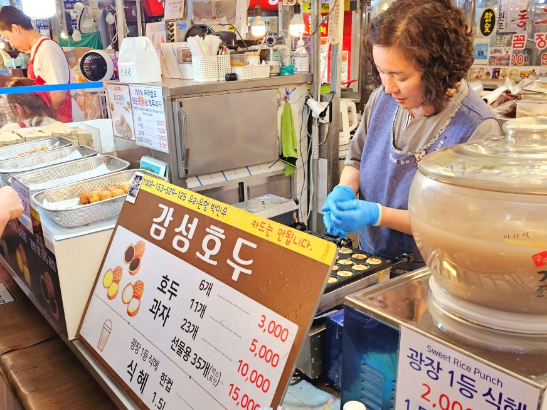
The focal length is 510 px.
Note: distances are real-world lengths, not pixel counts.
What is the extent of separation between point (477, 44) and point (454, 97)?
7.74 metres

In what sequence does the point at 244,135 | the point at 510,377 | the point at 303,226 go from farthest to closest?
the point at 244,135 → the point at 303,226 → the point at 510,377

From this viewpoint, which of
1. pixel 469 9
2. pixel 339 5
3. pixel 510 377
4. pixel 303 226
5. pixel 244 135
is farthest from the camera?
pixel 469 9

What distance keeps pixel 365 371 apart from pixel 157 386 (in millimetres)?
549

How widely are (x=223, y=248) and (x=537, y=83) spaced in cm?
441

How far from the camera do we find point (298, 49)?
12.8 ft

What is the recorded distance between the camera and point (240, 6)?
5.99m

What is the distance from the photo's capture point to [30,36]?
4890mm

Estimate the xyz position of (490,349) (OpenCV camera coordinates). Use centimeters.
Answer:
(31, 21, 76)

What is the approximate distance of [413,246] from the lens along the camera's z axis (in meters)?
1.93

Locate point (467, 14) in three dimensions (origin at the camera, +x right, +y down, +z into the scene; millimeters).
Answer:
(3034, -2990, 8499)

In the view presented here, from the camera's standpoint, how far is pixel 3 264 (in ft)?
7.62

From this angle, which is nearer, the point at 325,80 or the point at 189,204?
the point at 189,204

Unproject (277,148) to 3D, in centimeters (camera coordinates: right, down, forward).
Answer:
(2, -37, 344)

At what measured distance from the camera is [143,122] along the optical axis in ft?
9.84

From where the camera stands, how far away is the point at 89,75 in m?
4.99

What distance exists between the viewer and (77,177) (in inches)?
81.8

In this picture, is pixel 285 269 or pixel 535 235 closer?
pixel 535 235

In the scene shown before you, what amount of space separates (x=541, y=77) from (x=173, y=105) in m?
6.87

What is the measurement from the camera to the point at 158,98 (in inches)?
109

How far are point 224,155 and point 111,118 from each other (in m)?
0.86

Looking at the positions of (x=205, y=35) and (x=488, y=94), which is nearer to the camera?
(x=205, y=35)

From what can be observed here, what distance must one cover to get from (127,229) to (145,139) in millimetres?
1577
